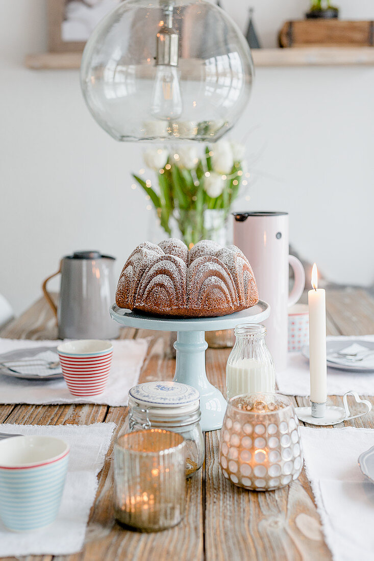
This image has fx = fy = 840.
1. width of the white tulip bouquet? In m, please. Number only.
0.25
2. Is the white taper candle's width under 0.01 metres? Reply YES or NO.
NO
3. What's the range from the camera to the white tulip bouquet? In m, please. Number only.
2.03
4. real length of the pink thermos carafe? In m, please. Number only.
0.29
5. Need the white taper candle's length. In m, please. Number only.
0.21
6. Measure the bundt cake for me, longest side. In m, please. Number only.
0.21
7. Give an estimate of the distance between the white taper candle at [317, 341] and the white tulip bouquet at [193, 185]. In m, please. Number only.
0.84
